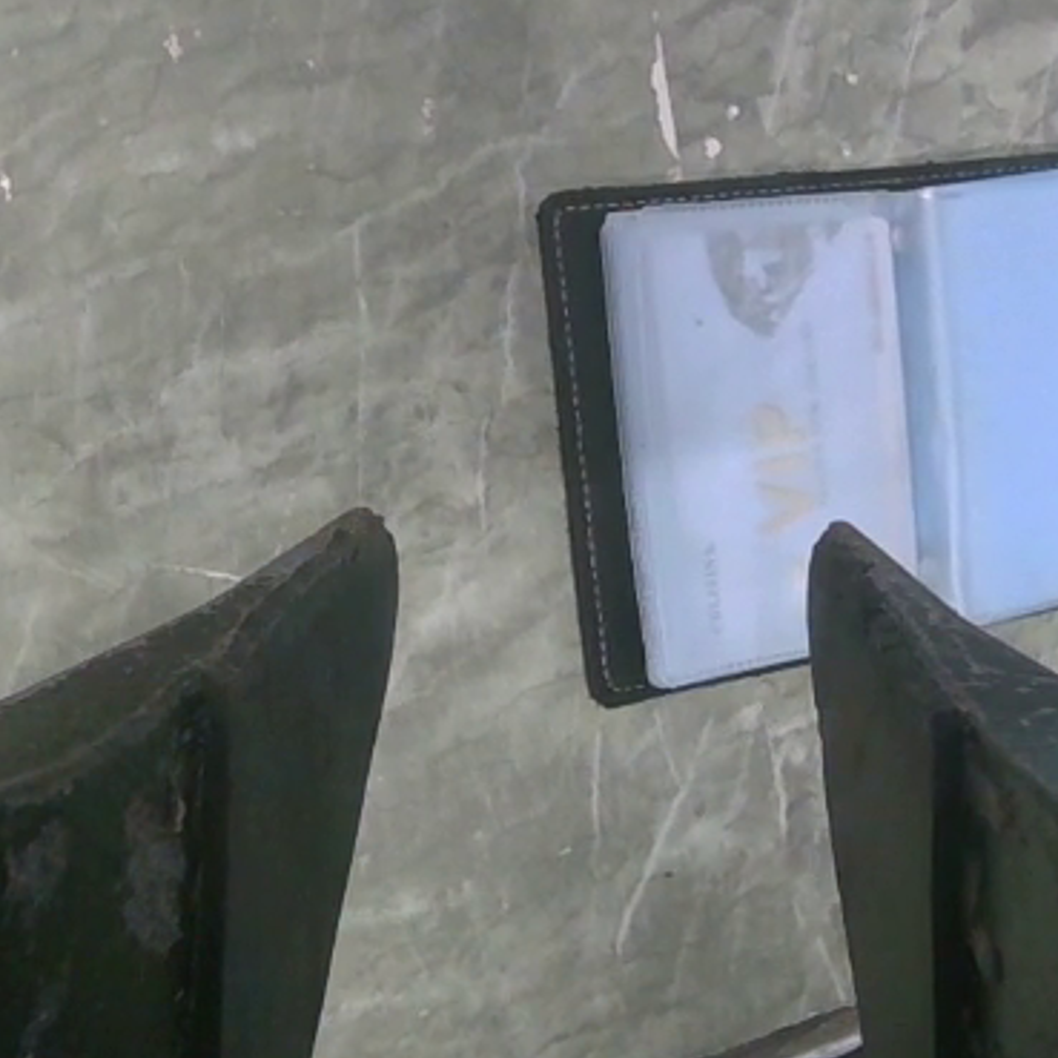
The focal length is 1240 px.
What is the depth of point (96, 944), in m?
0.07
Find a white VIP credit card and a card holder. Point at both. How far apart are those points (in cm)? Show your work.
White VIP credit card: pixel (758, 391), depth ~ 25.3 cm
Card holder: pixel (884, 348), depth ~ 26.1 cm
Difference across the image ~ 2.9 cm
Depth difference = 26.1 - 25.3 = 0.8 cm
Distance = sqrt(difference across the image**2 + depth difference**2) = sqrt(2.9**2 + 0.8**2) = 3.0 cm
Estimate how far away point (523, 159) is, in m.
0.25
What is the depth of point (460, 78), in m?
0.24
